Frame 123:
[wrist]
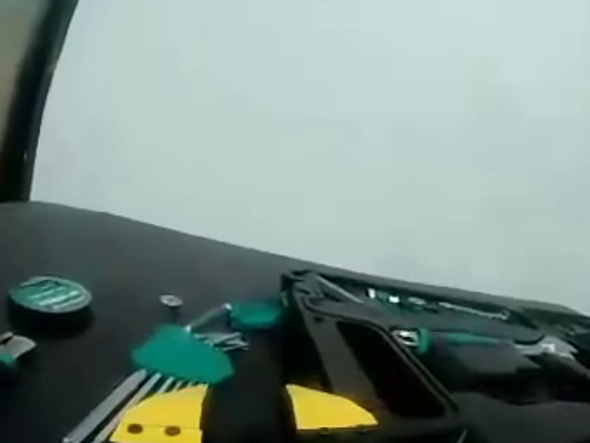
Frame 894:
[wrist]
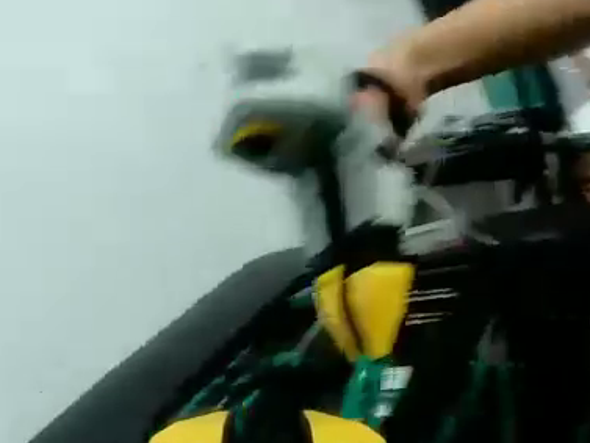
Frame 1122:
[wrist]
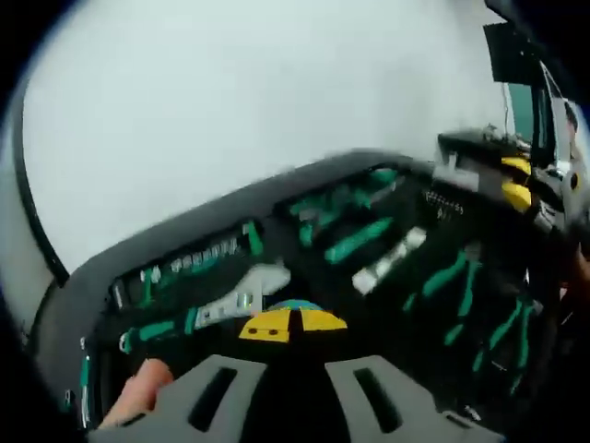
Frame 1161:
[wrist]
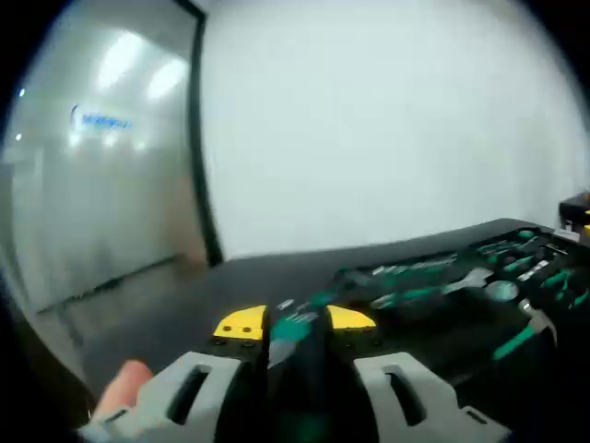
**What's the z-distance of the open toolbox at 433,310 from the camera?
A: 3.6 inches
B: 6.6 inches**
B

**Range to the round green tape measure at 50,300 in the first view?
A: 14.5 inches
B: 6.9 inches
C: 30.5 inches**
B

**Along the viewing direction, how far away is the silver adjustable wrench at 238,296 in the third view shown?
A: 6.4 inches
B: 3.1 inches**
A

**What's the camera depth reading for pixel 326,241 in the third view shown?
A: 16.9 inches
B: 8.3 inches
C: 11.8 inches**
B

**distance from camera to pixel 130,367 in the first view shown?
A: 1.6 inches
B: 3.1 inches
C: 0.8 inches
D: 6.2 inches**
D

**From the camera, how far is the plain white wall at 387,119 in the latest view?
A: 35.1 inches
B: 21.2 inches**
B

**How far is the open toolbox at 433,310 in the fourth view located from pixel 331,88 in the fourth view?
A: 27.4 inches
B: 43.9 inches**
A

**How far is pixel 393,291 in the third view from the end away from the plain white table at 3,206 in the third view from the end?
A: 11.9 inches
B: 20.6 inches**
B

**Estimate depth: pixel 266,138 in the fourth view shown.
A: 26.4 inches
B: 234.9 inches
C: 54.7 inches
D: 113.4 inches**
A

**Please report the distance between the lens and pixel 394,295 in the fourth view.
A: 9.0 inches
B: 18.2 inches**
A

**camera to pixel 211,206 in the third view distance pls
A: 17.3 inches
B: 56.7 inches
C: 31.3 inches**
A

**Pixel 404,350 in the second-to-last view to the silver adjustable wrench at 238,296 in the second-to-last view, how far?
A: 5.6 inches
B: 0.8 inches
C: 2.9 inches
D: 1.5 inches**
A

